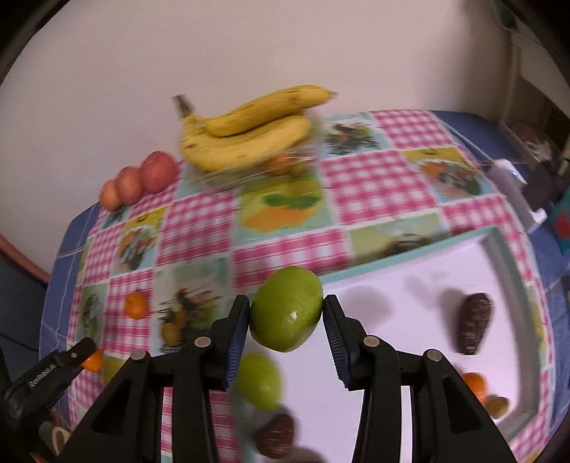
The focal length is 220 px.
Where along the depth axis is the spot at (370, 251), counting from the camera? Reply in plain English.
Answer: Close to 7.9 inches.
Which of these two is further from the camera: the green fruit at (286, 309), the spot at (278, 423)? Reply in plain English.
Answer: I'd go with the spot at (278, 423).
